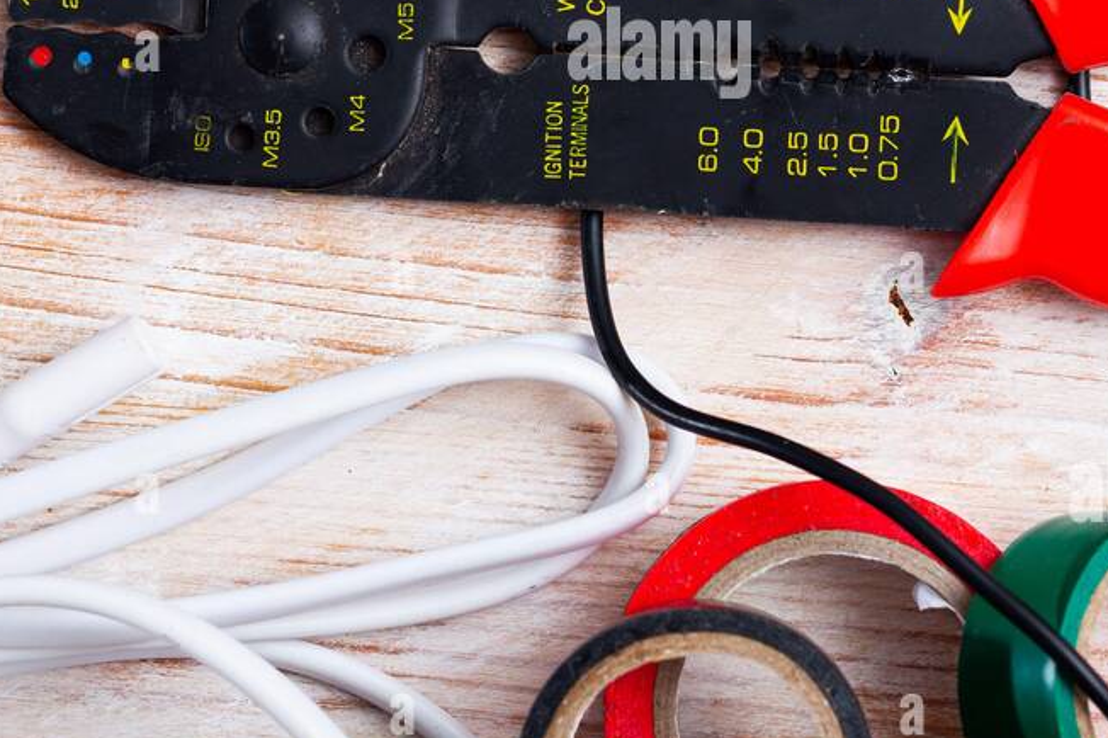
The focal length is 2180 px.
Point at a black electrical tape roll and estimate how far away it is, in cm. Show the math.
Position in the image: (673, 648)
Edges: (536, 696), (850, 682)
Size in the image = √((850 − 536)² + (696 − 682)²) = 314 px
Actual size ≈ 3.7 cm
Depth = focal length × actual size / size in the image = 2180 × 3.7 / 314 = 25.7 cm
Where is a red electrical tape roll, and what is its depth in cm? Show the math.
Position in the image: (740, 563)
Edges: (607, 715), (903, 493)
Size in the image = √((903 − 607)² + (715 − 493)²) = 370 px
Actual size ≈ 4.7 cm
Depth = focal length × actual size / size in the image = 2180 × 4.7 / 370 = 27.7 cm
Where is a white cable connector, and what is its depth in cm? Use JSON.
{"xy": [9, 425], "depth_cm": 29.5}
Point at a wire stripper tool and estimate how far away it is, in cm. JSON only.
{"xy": [835, 68], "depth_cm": 30.3}
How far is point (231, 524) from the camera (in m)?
0.307
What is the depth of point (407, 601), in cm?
29.9
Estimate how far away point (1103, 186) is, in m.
0.295
